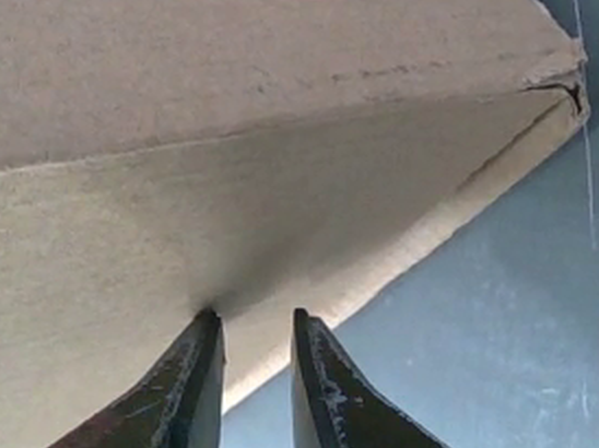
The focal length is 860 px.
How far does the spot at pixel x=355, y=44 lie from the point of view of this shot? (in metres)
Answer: 0.112 metres.
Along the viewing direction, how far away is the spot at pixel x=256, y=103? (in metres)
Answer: 0.100 metres.
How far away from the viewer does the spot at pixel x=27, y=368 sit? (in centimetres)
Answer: 13.3 centimetres.
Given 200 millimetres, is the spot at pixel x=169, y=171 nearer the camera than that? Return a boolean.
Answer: True
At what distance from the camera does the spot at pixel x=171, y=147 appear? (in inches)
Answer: 3.7 inches.
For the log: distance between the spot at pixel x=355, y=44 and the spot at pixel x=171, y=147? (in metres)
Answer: 0.033 metres.
